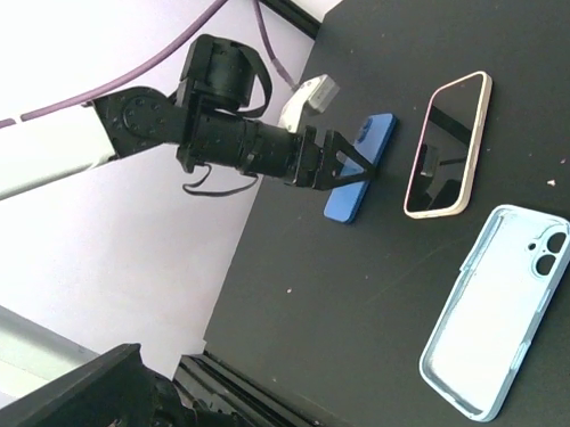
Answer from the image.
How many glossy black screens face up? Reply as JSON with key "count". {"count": 1}
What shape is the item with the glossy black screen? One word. Rectangular
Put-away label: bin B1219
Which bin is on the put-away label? The put-away label says bin B1219.
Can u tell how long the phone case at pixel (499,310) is about 15 cm
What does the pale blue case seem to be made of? It seems to be made of plastic.
